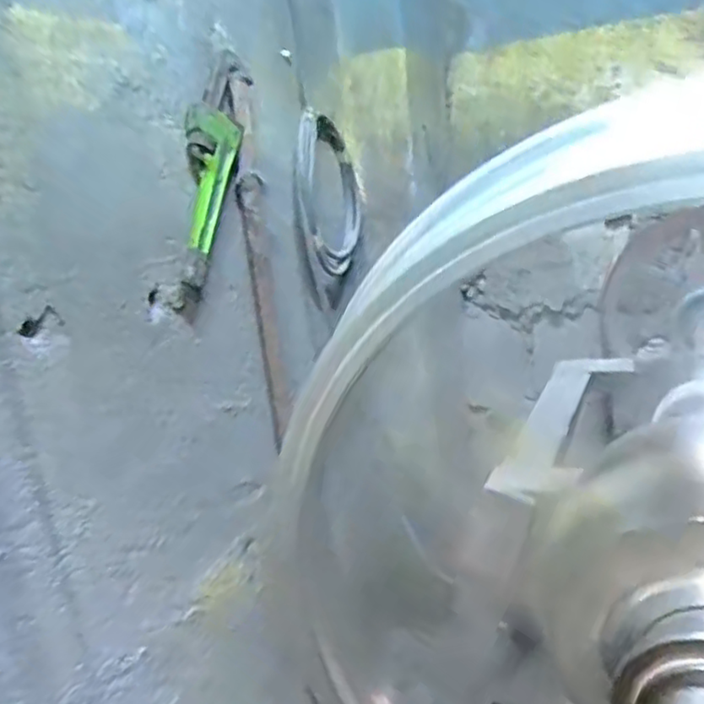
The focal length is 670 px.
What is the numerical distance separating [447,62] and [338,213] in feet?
1.160

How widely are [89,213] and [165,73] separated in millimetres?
177

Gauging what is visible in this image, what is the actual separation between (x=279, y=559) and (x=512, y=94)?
2.655 ft

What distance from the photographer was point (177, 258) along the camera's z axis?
0.714 meters

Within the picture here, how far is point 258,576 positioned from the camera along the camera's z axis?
0.884 m

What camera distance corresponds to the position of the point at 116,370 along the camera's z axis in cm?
64.9

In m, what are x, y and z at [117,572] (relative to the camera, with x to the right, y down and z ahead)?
(-0.231, 0.217, 0.656)

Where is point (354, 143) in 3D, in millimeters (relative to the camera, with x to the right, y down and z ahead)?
(5, -321, 1023)

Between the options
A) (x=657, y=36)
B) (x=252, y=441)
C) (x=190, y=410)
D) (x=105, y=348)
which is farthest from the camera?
(x=657, y=36)

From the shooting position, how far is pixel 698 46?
94.0 cm

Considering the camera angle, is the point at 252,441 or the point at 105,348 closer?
the point at 105,348

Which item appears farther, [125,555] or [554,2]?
[554,2]

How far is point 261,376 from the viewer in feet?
2.758

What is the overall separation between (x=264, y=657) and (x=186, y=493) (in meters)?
0.300

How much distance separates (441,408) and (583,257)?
0.351m

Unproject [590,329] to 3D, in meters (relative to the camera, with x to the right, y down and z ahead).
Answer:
(0.408, -0.038, 1.140)

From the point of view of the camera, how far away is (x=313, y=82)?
0.938 metres

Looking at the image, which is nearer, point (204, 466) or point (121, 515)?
point (121, 515)

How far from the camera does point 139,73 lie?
2.167 feet

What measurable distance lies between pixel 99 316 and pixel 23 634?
28.4cm

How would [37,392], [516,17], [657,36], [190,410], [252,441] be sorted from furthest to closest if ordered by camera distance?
[516,17] → [657,36] → [252,441] → [190,410] → [37,392]

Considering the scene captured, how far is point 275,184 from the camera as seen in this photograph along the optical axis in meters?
0.818

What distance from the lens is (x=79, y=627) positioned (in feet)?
2.000
